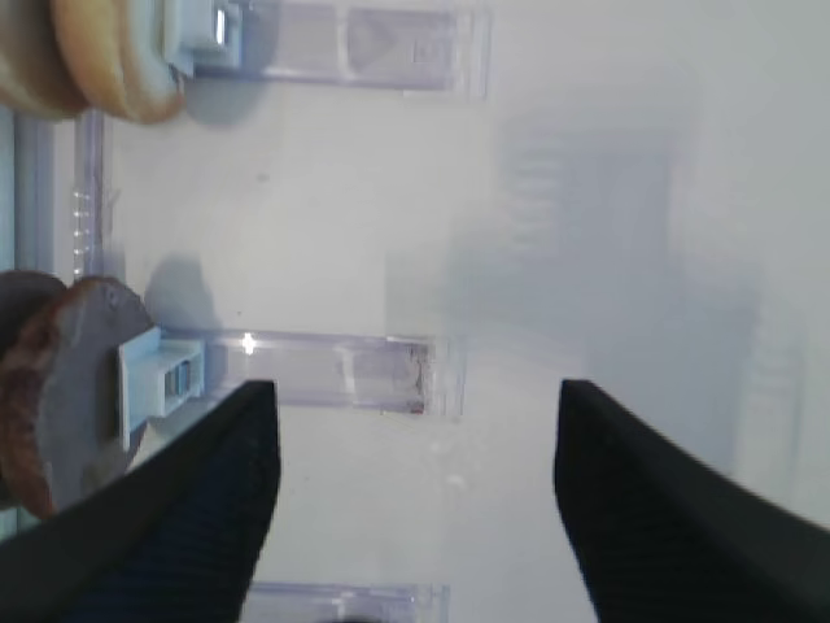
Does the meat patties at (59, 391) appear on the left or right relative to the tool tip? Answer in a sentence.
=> To reach the meat patties at (59, 391), the hand has to go left.
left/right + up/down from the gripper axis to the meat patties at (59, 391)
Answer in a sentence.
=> The in-plane displacement from the gripper axis to the meat patties at (59, 391) amounts to 0.118 m left and 0.040 m down.
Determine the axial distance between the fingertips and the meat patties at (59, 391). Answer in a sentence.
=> For the fingertips to be even with the meat patties at (59, 391), the arm must advance 0.080 m.
